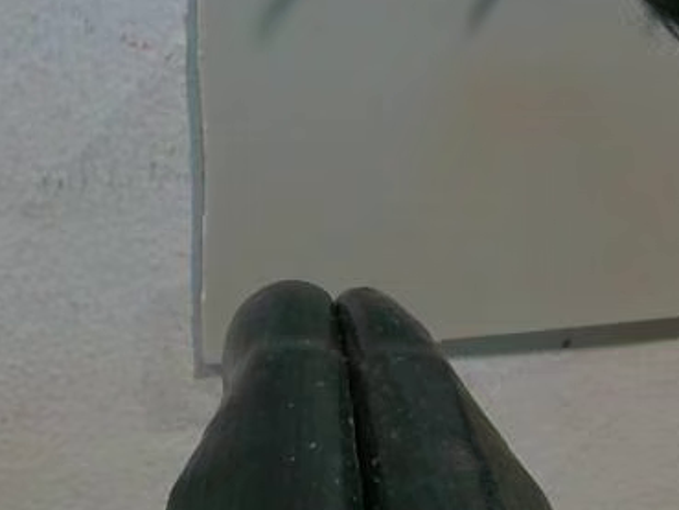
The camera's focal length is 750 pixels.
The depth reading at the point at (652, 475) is 33.5cm.
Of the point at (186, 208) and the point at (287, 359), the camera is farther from the point at (186, 208).
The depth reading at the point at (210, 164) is 22.5cm.
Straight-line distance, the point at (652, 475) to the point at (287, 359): 30.7cm.
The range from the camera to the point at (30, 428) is 24.1cm.
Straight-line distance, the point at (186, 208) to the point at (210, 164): 1.6cm.
